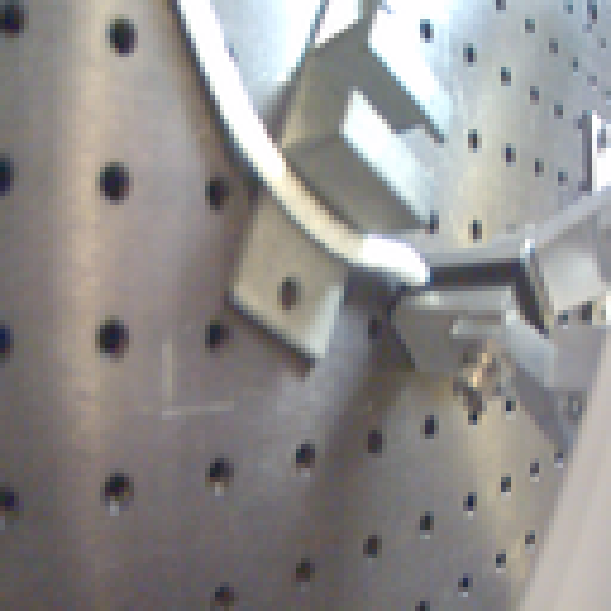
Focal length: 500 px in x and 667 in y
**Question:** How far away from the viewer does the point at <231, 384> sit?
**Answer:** The camera is 0.11 m from the point at <231, 384>.

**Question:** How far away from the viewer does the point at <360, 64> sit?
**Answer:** The camera is 0.11 m from the point at <360, 64>.

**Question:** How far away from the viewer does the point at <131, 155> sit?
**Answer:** The camera is 0.10 m from the point at <131, 155>.

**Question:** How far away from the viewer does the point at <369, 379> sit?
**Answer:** The camera is 0.14 m from the point at <369, 379>.

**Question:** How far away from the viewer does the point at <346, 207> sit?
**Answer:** The camera is 0.12 m from the point at <346, 207>.

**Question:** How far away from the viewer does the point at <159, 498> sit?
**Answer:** The camera is 0.10 m from the point at <159, 498>.

